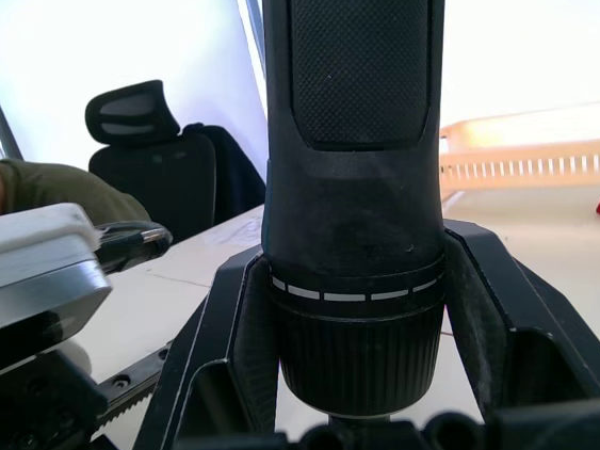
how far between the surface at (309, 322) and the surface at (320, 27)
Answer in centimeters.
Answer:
Roughly 5.3 cm in a straight line.
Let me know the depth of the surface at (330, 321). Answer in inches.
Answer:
Estimated at 3.1 in.
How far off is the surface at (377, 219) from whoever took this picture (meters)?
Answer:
It's roughly 0.073 m from the lens.
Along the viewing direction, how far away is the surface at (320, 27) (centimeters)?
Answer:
Somewhere near 6.7 cm.
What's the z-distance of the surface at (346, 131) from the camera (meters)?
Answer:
Close to 0.071 m.
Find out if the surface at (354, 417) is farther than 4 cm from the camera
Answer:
Yes.
